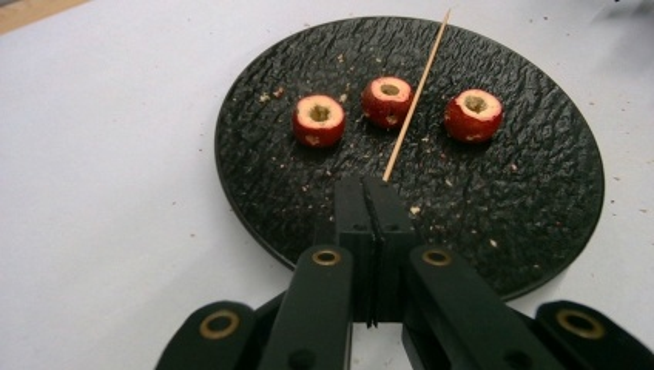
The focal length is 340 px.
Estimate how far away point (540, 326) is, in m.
0.057
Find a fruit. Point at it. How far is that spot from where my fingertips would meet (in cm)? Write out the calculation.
Where the fingertips would meet: at (355, 207), depth ≈ 11.4 cm
Fruit: at (472, 110), depth ≈ 19.6 cm
Ahead = object depth - fingertip depth = 19.6 - 11.4 = 8.2 cm
Right of the fingertips ≈ 7.6 cm
Down from the fingertips ≈ -5.2 cm
Straight-line distance = √(ahead² + right² + down²) = √(8.2² + 7.6² + (-5.2)²) = 12.3 cm
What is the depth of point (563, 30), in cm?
28.0
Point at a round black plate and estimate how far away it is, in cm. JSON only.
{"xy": [503, 198], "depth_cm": 17.3}
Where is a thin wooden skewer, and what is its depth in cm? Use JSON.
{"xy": [438, 36], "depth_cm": 23.7}
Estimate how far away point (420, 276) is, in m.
0.066
